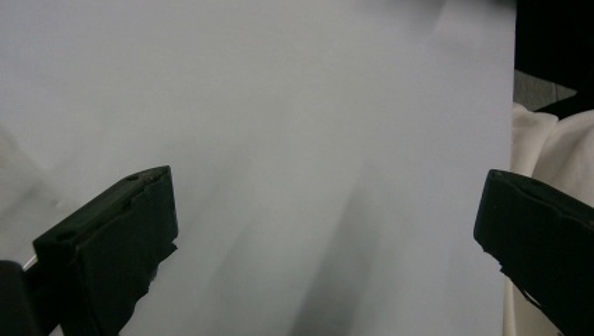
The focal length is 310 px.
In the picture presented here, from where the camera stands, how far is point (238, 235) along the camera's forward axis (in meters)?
0.136

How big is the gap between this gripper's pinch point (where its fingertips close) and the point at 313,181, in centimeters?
4.6

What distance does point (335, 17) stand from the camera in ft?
0.804

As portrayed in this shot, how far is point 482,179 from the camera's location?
0.614 ft

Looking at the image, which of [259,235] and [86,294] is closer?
[86,294]

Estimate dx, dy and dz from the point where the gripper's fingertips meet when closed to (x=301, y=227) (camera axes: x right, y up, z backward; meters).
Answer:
(-0.007, -0.021, -0.032)

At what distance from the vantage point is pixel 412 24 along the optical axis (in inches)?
10.45

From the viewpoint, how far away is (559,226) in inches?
2.56

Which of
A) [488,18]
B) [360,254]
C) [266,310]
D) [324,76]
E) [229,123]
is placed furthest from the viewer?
[488,18]

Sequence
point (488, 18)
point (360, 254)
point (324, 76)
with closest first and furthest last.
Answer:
1. point (360, 254)
2. point (324, 76)
3. point (488, 18)

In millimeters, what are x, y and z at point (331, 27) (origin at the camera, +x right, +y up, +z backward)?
(27, 110, -236)

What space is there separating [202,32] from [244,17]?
3.7cm

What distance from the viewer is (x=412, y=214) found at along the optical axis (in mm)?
163

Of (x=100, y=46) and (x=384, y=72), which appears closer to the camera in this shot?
(x=100, y=46)

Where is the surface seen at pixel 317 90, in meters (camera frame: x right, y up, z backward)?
(0.013, 0.050, -0.196)

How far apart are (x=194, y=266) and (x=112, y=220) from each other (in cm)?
7.0

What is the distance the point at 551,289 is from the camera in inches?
2.66

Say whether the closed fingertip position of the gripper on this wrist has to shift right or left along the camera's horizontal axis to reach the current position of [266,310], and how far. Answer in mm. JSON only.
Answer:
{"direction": "left", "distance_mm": 22}

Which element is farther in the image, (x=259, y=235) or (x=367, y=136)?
(x=367, y=136)

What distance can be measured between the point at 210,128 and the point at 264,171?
3.8 centimetres

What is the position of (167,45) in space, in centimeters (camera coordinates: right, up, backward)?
(-8.0, 7.6, -18.6)

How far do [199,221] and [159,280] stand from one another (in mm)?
28

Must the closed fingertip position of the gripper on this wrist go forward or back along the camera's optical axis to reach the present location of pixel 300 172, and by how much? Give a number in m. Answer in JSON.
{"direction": "forward", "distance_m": 0.047}

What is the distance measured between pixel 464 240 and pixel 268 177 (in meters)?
0.110

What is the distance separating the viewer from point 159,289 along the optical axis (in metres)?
0.118

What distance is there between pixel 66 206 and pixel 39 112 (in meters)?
0.054

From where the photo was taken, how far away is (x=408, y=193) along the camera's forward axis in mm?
169
